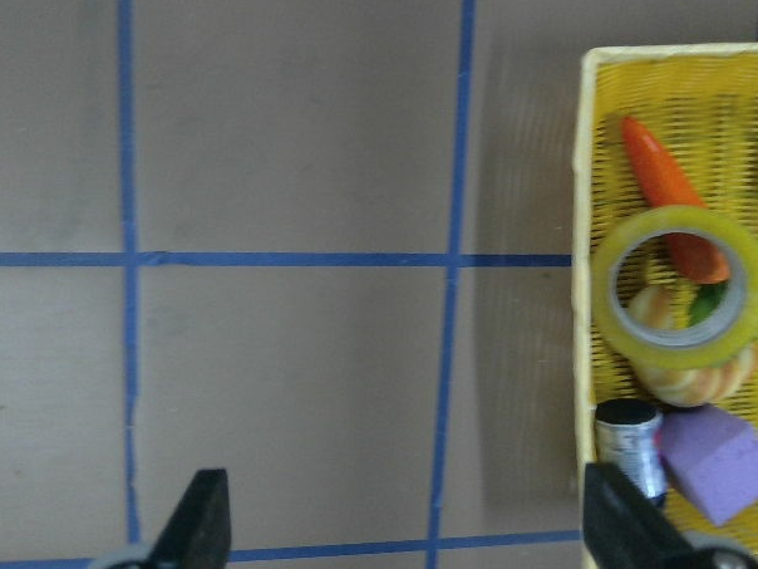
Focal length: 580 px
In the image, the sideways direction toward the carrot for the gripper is right.
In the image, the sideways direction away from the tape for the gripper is left.
